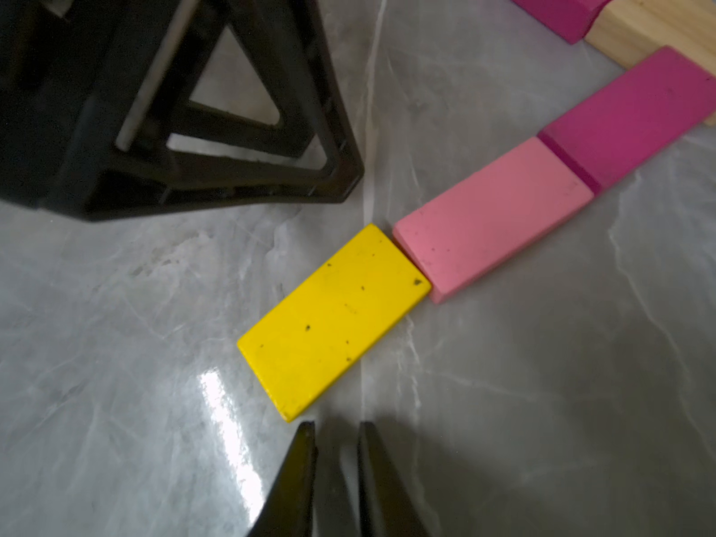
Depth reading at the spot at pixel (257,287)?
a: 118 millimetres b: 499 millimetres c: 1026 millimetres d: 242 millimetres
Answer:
a: 118 millimetres
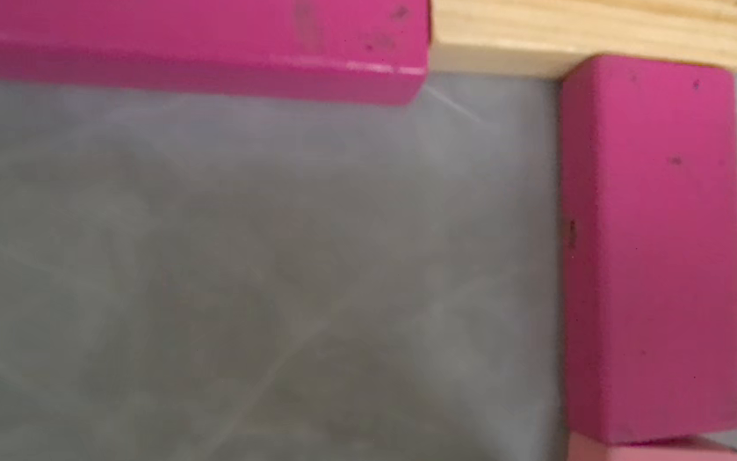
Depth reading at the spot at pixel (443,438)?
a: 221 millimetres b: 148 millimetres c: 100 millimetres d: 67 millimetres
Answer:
c: 100 millimetres
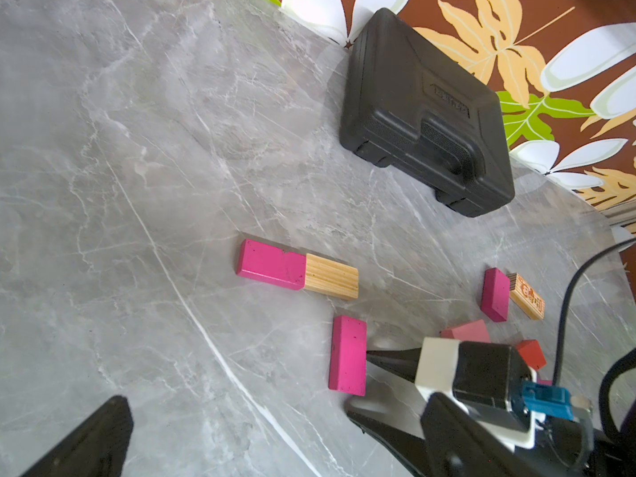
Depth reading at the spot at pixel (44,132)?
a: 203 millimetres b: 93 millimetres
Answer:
a: 203 millimetres
